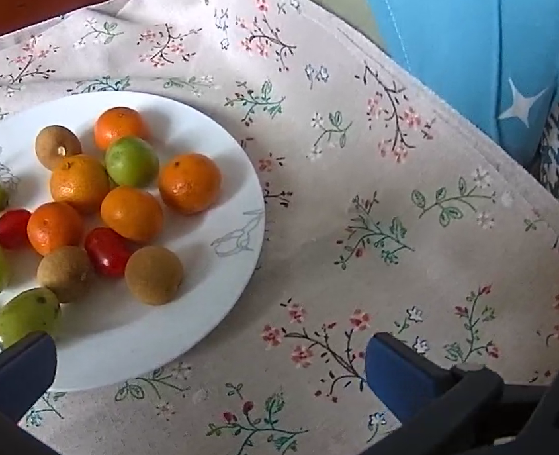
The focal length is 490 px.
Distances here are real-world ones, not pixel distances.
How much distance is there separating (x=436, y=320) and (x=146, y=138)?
0.196 m

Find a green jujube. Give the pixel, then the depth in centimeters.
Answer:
(20,316), 19.2 centimeters

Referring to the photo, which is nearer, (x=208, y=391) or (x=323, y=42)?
(x=208, y=391)

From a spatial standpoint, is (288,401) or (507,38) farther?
(288,401)

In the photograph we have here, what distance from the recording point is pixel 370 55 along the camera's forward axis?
245 mm

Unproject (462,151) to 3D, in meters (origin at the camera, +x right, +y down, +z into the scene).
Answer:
(0.089, -0.036, 0.224)

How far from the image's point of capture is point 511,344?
237 mm

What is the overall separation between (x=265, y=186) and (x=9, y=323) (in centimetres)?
16.6

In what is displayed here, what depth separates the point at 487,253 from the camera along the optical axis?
0.237 metres

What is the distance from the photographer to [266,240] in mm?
272

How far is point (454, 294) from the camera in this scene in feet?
0.837

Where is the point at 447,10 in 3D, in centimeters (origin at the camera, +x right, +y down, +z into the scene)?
(7.7, -9.4, 19.6)

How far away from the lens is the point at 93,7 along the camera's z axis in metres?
0.371

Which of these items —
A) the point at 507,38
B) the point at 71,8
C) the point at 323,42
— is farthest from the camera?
the point at 71,8

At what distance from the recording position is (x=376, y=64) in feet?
0.793

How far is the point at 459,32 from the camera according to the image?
197mm

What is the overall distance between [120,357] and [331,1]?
0.730 ft

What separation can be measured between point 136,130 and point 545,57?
224mm
